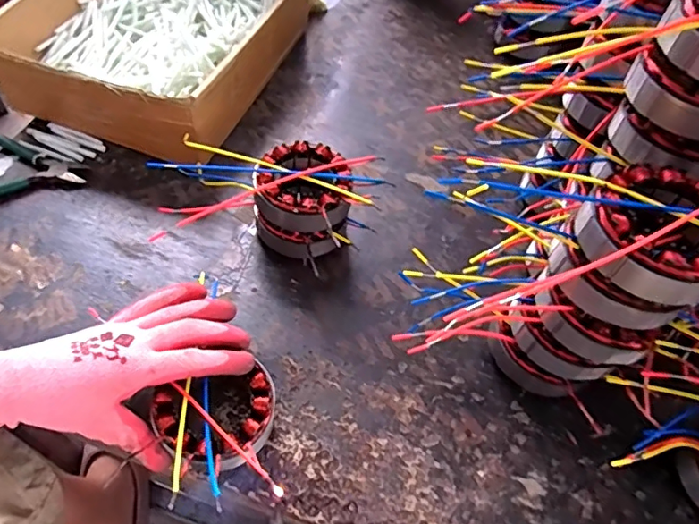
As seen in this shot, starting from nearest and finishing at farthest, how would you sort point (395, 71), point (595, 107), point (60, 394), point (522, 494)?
1. point (60, 394)
2. point (522, 494)
3. point (595, 107)
4. point (395, 71)

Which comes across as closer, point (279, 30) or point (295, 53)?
point (279, 30)

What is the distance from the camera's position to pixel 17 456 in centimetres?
45.2

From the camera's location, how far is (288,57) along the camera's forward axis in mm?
679

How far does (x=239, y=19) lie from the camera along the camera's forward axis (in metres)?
0.614

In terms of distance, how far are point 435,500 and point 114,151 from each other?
0.451 m

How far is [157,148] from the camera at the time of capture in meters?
0.524

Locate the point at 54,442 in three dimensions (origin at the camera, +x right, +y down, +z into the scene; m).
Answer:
(-0.369, 0.225, 0.623)

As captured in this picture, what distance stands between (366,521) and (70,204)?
0.390 m

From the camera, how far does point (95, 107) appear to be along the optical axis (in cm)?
50.7

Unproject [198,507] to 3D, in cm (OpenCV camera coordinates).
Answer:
(-21.5, 34.9, 72.3)

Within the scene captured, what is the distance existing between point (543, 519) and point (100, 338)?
13.24 inches

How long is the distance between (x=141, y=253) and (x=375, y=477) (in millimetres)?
282

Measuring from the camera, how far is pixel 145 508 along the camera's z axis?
68.4cm

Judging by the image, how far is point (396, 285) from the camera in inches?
19.17

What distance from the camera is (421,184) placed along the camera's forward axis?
0.569 metres

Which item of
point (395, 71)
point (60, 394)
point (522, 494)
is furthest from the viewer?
point (395, 71)

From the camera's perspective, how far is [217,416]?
0.393 m

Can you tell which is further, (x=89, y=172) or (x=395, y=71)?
(x=395, y=71)

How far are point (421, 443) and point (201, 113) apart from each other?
35.1cm

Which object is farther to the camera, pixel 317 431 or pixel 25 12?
pixel 25 12

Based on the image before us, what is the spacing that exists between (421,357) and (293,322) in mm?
113

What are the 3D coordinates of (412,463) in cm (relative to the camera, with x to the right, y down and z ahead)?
(4.7, 15.2, 39.4)
